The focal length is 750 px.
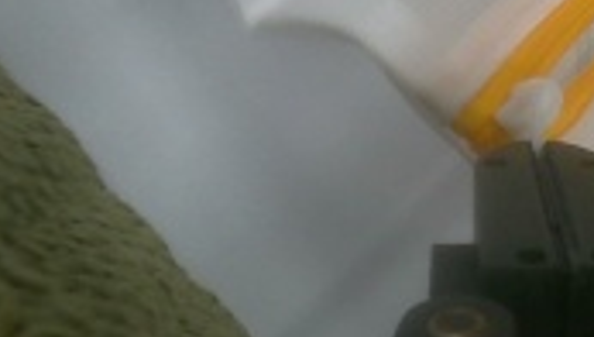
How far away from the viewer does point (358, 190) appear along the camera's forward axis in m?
0.205

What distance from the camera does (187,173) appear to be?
0.196 metres

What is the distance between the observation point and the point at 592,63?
0.617 ft

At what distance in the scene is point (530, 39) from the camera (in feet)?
0.570

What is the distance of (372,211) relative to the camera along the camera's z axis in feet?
0.677

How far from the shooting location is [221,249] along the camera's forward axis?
19.8 cm

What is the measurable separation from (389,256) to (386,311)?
15 millimetres

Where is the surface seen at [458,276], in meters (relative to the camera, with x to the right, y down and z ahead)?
(0.019, 0.013, 0.086)

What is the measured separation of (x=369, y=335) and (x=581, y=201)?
126mm

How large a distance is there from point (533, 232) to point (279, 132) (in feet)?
0.397

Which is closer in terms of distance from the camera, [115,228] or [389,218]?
[115,228]

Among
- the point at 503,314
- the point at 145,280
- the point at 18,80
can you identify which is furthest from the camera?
the point at 18,80

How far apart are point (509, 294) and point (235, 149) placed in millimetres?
126

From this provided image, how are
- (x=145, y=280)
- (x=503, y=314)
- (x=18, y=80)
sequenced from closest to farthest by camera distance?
(x=503, y=314), (x=145, y=280), (x=18, y=80)

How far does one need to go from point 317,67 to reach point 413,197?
0.147 feet

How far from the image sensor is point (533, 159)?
112 mm

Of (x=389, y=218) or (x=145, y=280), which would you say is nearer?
(x=145, y=280)

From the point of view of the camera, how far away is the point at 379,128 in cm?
20.6

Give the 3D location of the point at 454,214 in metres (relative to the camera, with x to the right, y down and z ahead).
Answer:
(0.046, 0.013, 0.211)

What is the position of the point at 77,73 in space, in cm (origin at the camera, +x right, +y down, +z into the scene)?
(-5.0, -2.2, 19.1)

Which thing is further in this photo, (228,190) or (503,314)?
(228,190)

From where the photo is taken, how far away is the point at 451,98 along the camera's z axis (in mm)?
164

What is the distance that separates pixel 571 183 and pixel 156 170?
12.1 cm
